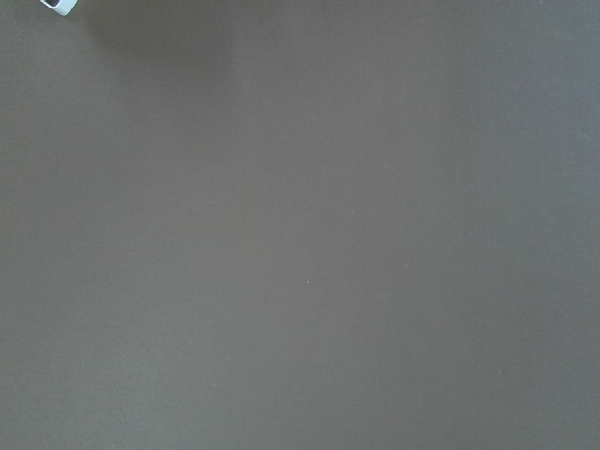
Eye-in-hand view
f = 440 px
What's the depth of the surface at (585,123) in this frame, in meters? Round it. Close to 0.32 meters.
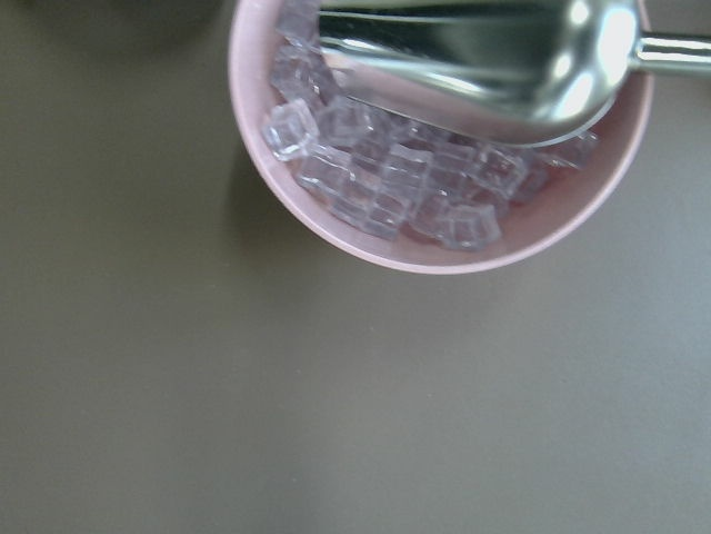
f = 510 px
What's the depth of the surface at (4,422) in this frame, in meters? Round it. Close to 0.32 meters.
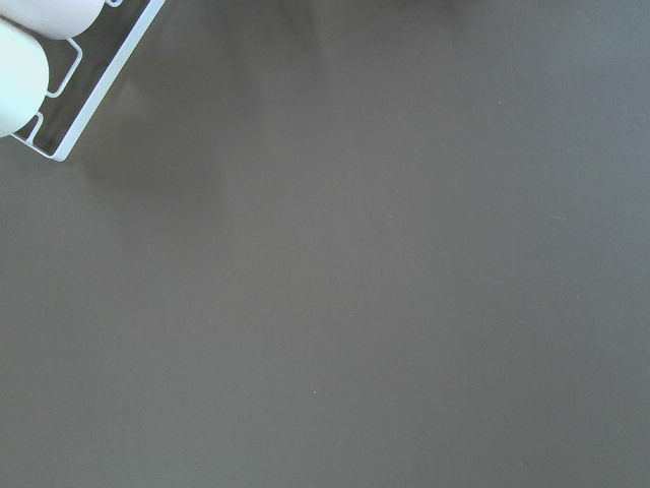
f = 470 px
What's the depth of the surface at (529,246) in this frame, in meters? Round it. Close to 0.36 meters.
